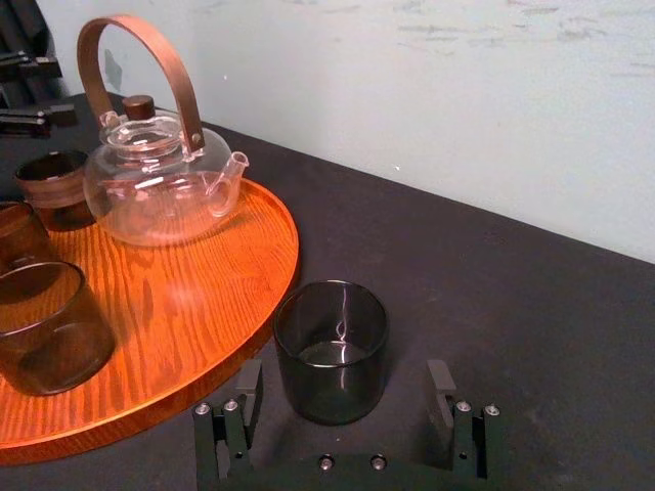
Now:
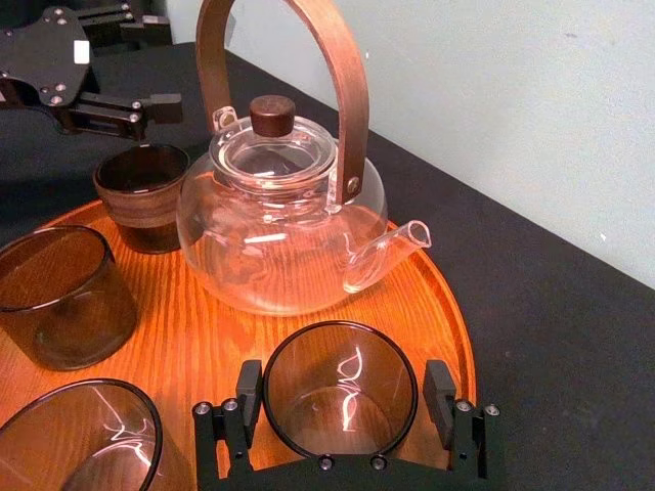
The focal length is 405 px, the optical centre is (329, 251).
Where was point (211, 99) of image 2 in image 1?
[97, 105]
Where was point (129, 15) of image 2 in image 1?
[25, 58]
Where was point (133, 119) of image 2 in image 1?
[39, 122]
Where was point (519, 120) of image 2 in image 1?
[325, 100]
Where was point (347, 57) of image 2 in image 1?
[172, 59]
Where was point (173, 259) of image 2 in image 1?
[87, 230]
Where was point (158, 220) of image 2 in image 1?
[70, 199]
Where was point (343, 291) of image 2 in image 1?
[211, 216]
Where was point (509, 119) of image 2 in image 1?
[320, 101]
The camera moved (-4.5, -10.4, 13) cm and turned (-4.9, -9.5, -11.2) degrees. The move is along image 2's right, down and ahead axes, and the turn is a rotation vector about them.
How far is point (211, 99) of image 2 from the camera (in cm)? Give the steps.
Same point in image 1: (97, 105)
Lens distortion: small
With the camera's turn undone = (97, 105) rotated by (4.9, 9.5, 11.2) degrees = (206, 42)
Parallax in y = 42 − 99 = -57 px
Pixels from centre = 42 − 251 = -209 px
Depth = (focal length × move down − pixels from centre × move ahead) ÷ parallax = (405 × (-10.4) − (-209) × 13) ÷ (-57) = (-4212 − (-2717)) ÷ (-57) = -1495 ÷ (-57) = 26.2 cm
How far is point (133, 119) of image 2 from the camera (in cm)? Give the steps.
Same point in image 1: (39, 122)
Lens distortion: small
With the camera's turn undone = (39, 122) rotated by (4.9, 9.5, 11.2) degrees = (153, 52)
Parallax in y = 52 − 119 = -67 px
Pixels from centre = 52 − 251 = -199 px
Depth = (focal length × move down − pixels from centre × move ahead) ÷ parallax = (405 × (-10.4) − (-199) × 13) ÷ (-67) = (-4212 − (-2587)) ÷ (-67) = -1625 ÷ (-67) = 24.3 cm
